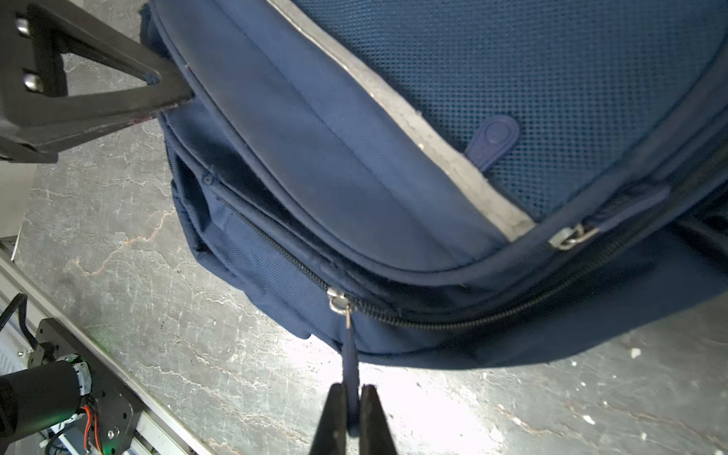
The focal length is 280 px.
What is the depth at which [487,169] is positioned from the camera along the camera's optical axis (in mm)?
101

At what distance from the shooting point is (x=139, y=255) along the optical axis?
1.029ft

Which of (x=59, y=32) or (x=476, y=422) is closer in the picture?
(x=59, y=32)

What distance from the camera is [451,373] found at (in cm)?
20.3

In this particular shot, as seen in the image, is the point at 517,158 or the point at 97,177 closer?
the point at 517,158

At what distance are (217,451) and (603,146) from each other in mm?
355

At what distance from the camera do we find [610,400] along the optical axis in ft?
0.576

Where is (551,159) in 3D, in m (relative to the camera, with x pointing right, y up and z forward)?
(0.063, 0.021, 0.098)

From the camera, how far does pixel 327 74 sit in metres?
0.122

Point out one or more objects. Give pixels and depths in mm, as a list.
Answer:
- small metal slider (338, 299): 115 mm
- narrow navy pull strap (351, 359): 91 mm

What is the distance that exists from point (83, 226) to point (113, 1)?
10.99 inches

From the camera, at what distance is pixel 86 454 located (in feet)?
0.990

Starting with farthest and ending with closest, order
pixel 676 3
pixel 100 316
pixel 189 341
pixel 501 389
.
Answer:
1. pixel 100 316
2. pixel 189 341
3. pixel 501 389
4. pixel 676 3

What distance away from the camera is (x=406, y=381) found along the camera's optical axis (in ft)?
0.696

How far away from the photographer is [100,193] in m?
0.345

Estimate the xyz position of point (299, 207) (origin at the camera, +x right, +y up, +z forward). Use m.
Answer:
(-0.027, 0.007, 0.114)

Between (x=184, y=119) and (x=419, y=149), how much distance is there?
0.131m

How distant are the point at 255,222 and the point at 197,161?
50mm
